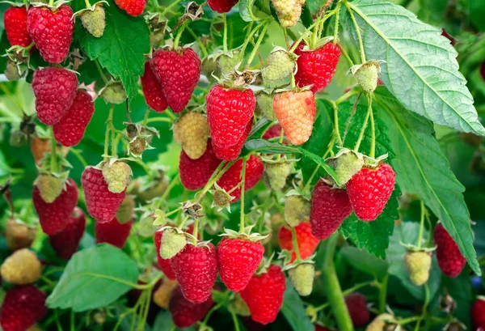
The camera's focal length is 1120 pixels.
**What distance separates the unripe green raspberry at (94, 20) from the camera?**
Roughly 0.455 metres from the viewpoint.

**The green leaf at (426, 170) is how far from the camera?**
The green leaf at (426, 170) sits about 0.509 metres away.

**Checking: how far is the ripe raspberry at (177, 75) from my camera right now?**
That's 0.469 metres.

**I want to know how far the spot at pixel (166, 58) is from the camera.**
Somewhere near 0.474 metres.

